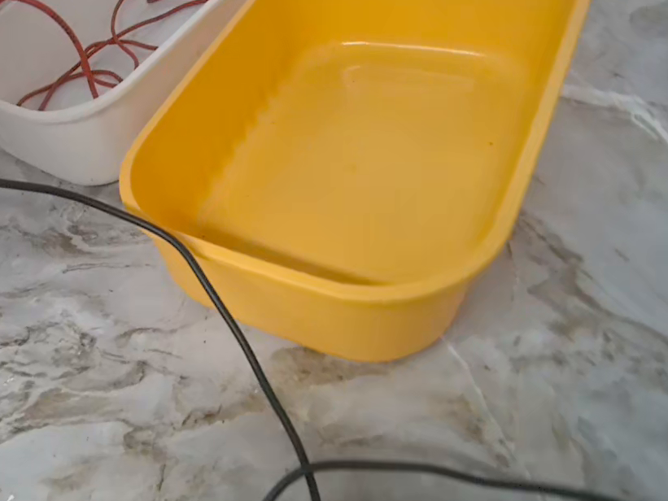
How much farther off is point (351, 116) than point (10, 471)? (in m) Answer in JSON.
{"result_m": 0.142}
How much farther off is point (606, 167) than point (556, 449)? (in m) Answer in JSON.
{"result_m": 0.092}
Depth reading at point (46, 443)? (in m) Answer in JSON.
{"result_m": 0.226}
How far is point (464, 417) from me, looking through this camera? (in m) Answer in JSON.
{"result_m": 0.245}
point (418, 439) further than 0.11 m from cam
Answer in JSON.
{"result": true}
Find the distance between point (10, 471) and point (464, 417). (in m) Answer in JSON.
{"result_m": 0.197}
